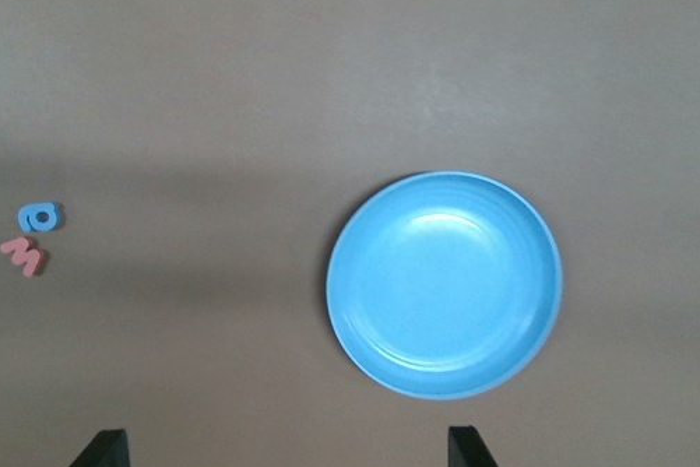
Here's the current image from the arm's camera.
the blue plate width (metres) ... 0.195
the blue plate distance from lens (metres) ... 0.469
